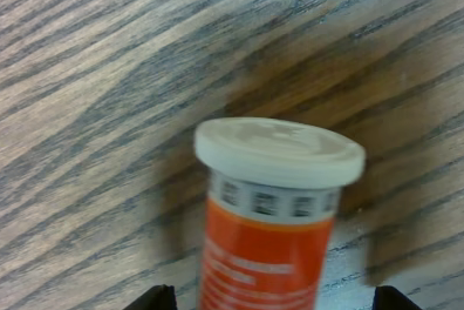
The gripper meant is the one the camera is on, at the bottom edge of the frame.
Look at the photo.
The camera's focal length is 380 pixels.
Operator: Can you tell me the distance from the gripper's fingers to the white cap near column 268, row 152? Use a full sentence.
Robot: Measured from the fingertips, the white cap near column 268, row 152 is 43 mm away.
